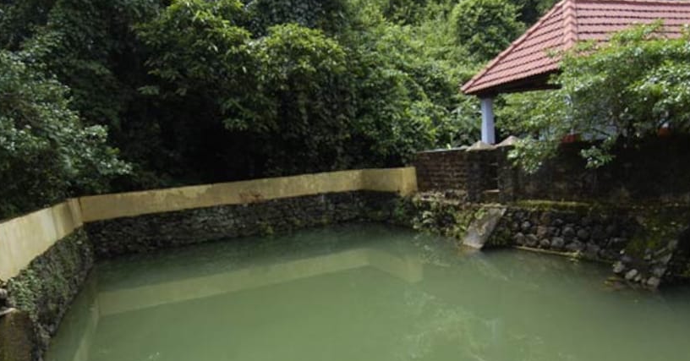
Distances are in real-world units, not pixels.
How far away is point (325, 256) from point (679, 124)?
15.7 ft

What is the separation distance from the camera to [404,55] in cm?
1293

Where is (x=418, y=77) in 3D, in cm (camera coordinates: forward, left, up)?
(1279, -181, 254)

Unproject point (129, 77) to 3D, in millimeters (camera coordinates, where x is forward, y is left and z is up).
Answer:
(9985, 4066, 1950)

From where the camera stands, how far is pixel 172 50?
29.7 feet

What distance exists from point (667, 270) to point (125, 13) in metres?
9.31

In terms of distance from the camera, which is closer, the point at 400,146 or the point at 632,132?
the point at 632,132

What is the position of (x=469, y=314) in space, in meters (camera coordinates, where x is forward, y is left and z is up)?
(4.76, -1.16, -1.24)

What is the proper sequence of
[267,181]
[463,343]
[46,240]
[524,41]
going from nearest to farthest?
1. [463,343]
2. [46,240]
3. [524,41]
4. [267,181]

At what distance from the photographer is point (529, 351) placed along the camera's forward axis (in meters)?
3.85

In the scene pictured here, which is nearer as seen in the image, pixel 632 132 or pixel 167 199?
pixel 632 132

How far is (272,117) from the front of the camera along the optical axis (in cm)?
927

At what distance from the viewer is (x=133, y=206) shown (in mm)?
8867

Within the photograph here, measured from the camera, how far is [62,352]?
448 cm

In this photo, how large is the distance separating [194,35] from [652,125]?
22.5ft

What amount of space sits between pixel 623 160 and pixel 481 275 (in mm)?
2077

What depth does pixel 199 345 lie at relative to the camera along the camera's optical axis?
450 cm

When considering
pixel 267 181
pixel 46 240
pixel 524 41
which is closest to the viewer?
pixel 46 240

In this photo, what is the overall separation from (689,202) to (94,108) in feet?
28.7

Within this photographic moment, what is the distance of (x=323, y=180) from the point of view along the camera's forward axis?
10370 millimetres

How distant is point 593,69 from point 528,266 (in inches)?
91.6

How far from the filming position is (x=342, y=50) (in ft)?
32.3

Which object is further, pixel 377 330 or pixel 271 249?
pixel 271 249
